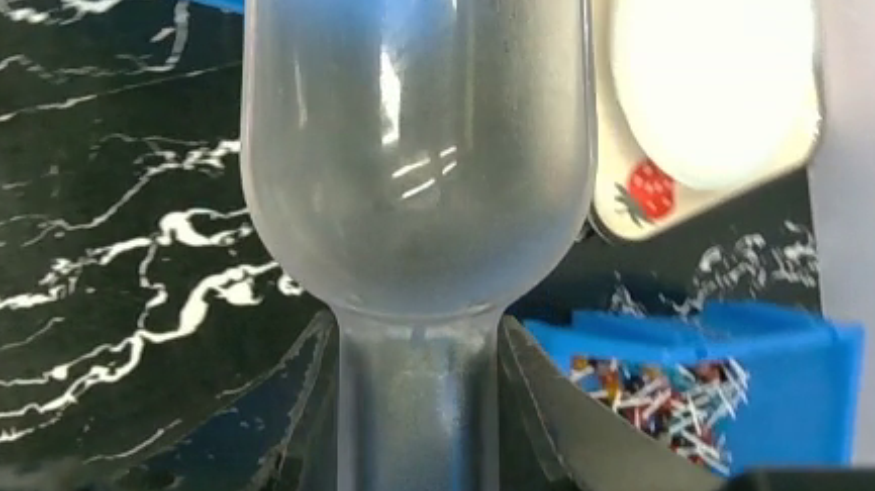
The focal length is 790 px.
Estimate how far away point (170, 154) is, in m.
0.410
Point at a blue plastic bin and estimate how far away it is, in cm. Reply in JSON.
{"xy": [813, 397], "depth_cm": 57.9}
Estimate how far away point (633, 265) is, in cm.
58.9
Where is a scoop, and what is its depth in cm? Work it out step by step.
Pixel: (417, 128)
Endpoints: (253, 214), (585, 214)
Span in the image = 585 - 253 = 332 px
True span: about 5.2 cm
Depth = focal length * true span / span in the image = 790 * 5.2 / 332 = 12.4 cm
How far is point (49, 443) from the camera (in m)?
0.395
